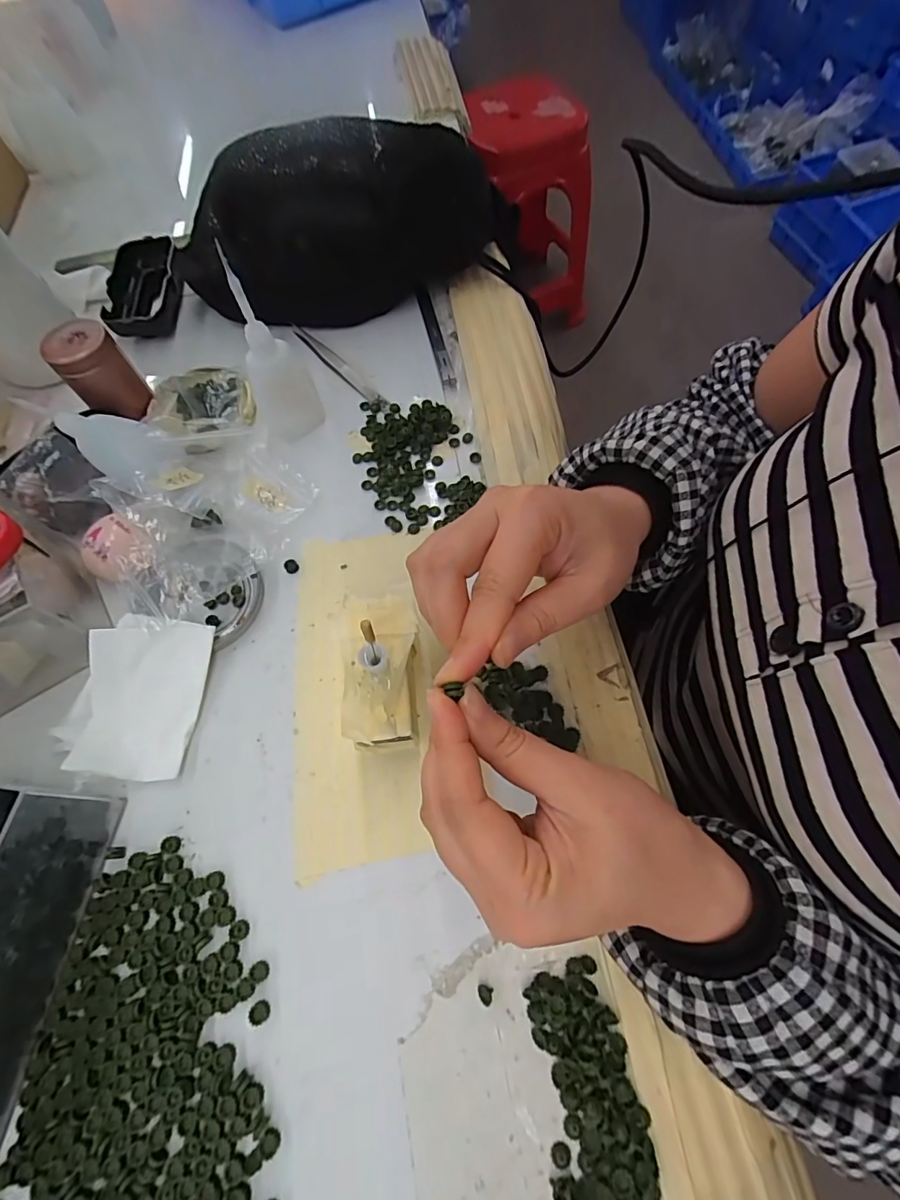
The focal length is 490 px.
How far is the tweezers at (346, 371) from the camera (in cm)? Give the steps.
Edge pixels: (296, 326), (382, 406)
Physical size across the line of sight ≈ 9.5 cm
Size in pixels = √((382 − 296)² + (406 − 326)²) = 117 px
Distance from the camera = focal length × physical size / size in pixels = 490 × 9.5 / 117 = 39.8 cm
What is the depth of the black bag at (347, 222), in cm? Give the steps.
Edge pixels: (182, 250), (515, 247)
Physical size across the line of sight ≈ 26.5 cm
Size in pixels = √((515 − 182)² + (250 − 247)²) = 333 px
Distance from the camera = focal length × physical size / size in pixels = 490 × 26.5 / 333 = 39.0 cm
